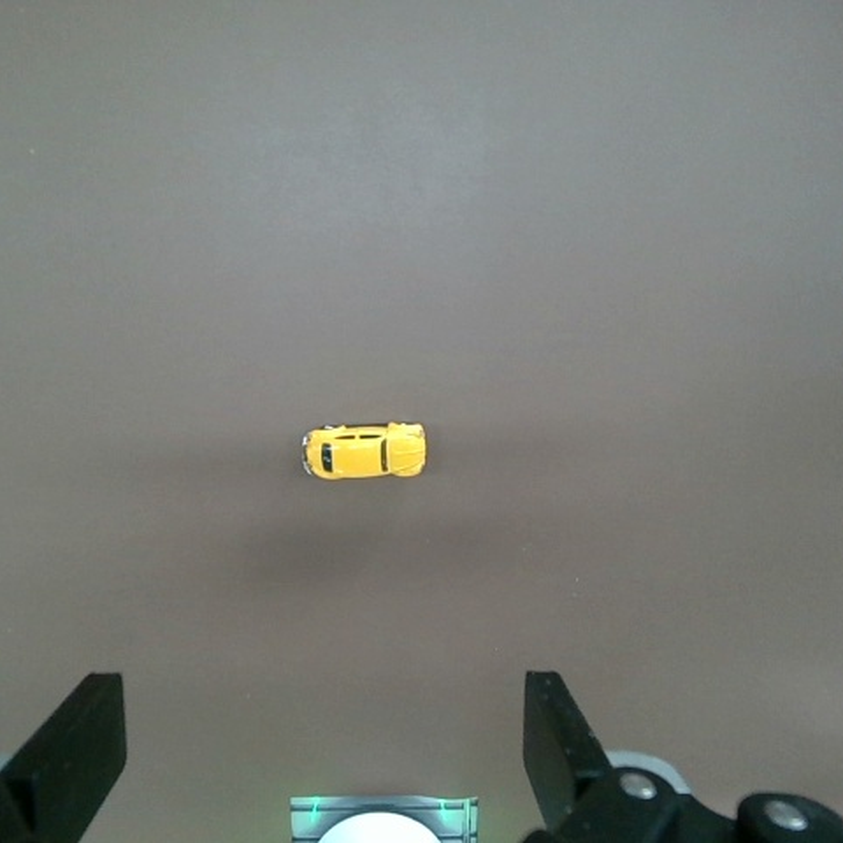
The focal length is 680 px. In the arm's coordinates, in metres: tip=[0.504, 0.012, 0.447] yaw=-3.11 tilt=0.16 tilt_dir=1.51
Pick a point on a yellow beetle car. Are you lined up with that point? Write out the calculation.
Yellow beetle car: at (338, 452)
Where the gripper would land: (364, 374)
Error right in the picture ≈ -0.024 m
Error up in the picture ≈ -0.061 m
Picture right, in the arm's axes = (cos(yaw), sin(yaw)) = (cos(-3.11), sin(-3.11)) = (-1.000, -0.032)
Picture up, in the arm's axes = (-sin(yaw), cos(yaw)) = (0.032, -1.000)
Move = error right × picture right + error up × picture up = -0.024 × (-1.000, -0.032) + (-0.061) × (0.032, -1.000) = (0.022, 0.062) m
New position = tip + move = (0.504, 0.012) + (0.022, 0.062) = (0.526, 0.074) m
Length of the move = √(0.022² + 0.062²) = 0.066 m
Lined up (within 0.02 m)? 0.066 ≥ 0.02, so no
